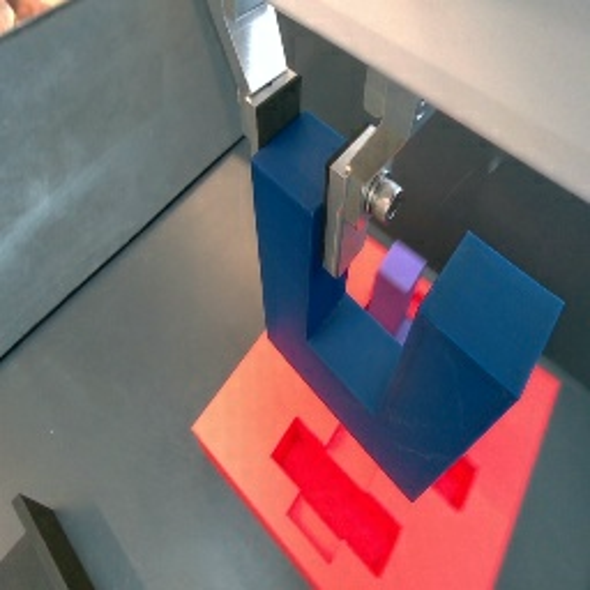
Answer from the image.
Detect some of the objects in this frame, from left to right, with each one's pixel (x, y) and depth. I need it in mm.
red board with cutouts: [316, 492]; 320 mm
purple block: [402, 268]; 303 mm

